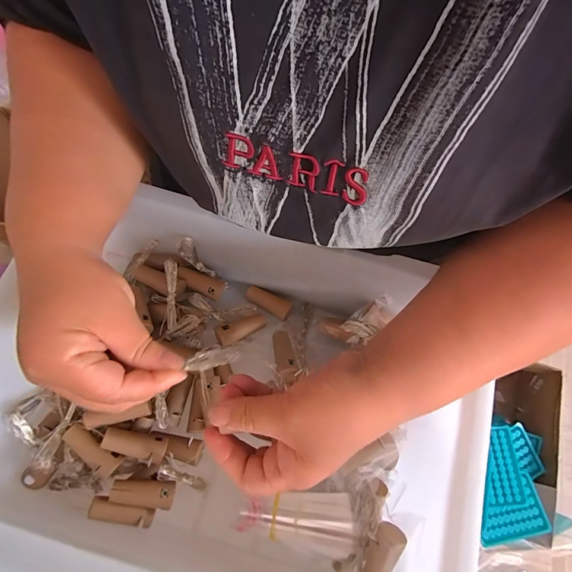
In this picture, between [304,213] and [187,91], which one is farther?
[304,213]

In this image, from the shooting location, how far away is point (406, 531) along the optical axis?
0.26 m

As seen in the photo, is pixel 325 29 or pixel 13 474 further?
pixel 13 474

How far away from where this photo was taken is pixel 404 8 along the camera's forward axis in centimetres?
14.5

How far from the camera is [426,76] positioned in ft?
0.50

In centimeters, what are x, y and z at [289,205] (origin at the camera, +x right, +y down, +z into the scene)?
(0.2, -5.1, 22.0)

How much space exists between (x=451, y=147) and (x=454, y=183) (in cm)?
2.1

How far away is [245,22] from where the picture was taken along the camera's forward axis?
16.6 centimetres

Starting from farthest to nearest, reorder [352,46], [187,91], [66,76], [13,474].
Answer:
[13,474] > [66,76] > [187,91] > [352,46]

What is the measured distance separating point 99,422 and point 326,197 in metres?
0.26

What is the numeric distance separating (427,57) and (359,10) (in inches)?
1.45

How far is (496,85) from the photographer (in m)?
0.14

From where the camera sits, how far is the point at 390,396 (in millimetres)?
199

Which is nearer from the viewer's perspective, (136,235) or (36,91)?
(36,91)

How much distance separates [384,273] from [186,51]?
20.6cm

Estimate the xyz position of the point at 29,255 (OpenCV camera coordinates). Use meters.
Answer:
(-0.150, -0.018, 0.208)

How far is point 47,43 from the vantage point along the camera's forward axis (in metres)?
0.24

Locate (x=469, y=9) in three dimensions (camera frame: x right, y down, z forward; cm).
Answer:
(7.0, -10.6, 13.4)

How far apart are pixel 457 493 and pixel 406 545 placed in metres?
0.06

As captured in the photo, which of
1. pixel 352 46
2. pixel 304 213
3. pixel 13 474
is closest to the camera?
pixel 352 46

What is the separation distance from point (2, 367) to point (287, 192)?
0.26 m

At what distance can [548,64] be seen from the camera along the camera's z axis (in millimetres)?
140

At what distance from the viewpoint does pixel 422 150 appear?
167 millimetres
